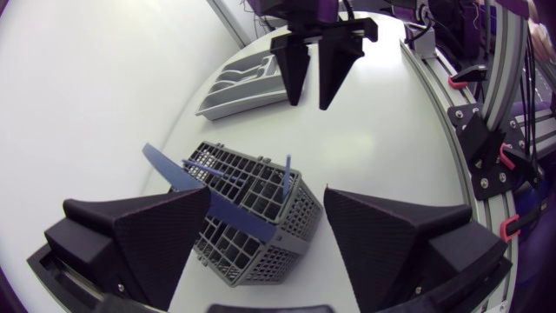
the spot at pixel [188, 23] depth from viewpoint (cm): 93.0
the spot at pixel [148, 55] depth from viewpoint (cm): 69.9
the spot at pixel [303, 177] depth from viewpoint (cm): 34.4
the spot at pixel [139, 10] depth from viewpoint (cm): 63.3
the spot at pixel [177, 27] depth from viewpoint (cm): 85.7
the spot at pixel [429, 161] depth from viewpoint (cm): 23.6
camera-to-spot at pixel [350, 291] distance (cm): 19.1
